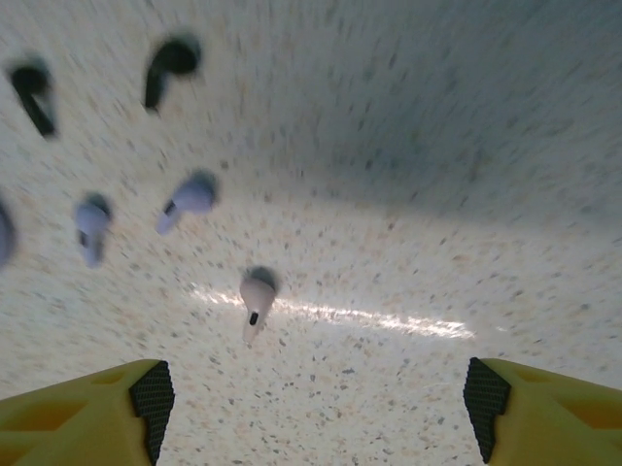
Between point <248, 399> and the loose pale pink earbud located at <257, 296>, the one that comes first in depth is the loose pale pink earbud located at <257, 296>.
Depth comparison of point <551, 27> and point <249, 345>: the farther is point <249, 345>.
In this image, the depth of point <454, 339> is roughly 165 mm.
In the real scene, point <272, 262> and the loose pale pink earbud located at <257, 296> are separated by 17 mm, point to point.
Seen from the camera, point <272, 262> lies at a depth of 173 mm.
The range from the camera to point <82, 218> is 176 mm.
